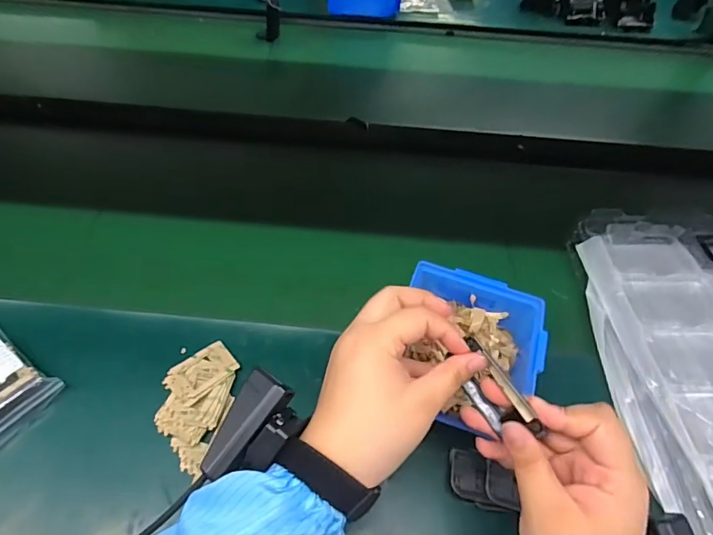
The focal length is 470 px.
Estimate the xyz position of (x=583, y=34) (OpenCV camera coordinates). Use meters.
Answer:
(0.427, -0.441, 0.889)

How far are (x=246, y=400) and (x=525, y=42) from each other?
33.91 inches

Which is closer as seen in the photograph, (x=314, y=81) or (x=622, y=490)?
(x=622, y=490)

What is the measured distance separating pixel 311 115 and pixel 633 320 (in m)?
0.651

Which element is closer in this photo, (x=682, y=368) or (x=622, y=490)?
(x=622, y=490)

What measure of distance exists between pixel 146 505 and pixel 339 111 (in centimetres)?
72.5

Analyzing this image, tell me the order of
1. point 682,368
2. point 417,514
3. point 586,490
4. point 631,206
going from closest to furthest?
point 586,490, point 417,514, point 682,368, point 631,206

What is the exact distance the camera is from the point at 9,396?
382 millimetres

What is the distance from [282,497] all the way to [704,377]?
1.271ft

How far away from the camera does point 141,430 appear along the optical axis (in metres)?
0.395

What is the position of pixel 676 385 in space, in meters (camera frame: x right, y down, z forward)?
(0.274, 0.101, 0.411)

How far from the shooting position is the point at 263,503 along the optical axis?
0.255 m

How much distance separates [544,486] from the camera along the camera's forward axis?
28.5 centimetres

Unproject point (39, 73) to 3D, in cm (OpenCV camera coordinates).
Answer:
(-59.5, -36.5, 84.4)

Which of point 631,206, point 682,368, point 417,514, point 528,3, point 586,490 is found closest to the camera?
point 586,490

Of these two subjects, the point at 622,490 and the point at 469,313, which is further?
the point at 469,313

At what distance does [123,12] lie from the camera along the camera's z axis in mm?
840

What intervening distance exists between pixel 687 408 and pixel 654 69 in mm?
711

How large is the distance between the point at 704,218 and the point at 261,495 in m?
0.530

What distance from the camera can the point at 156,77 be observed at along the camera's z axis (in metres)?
0.852

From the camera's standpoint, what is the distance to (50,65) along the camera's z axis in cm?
83.7

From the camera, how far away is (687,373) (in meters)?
0.425

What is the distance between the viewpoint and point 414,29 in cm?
86.0
